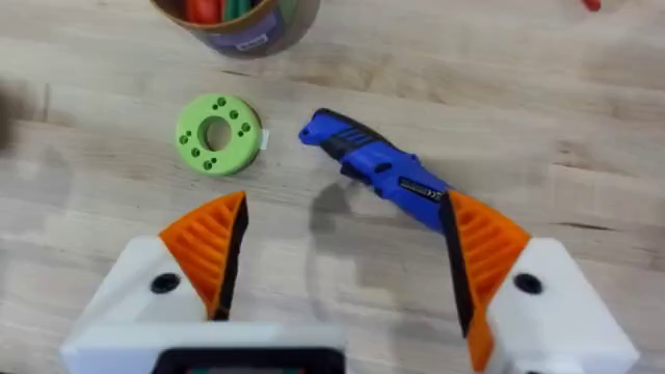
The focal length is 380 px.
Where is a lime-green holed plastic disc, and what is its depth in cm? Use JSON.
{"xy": [213, 162], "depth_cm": 40.5}
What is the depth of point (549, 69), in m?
0.40
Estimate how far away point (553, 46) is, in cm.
40.1
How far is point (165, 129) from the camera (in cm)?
42.8
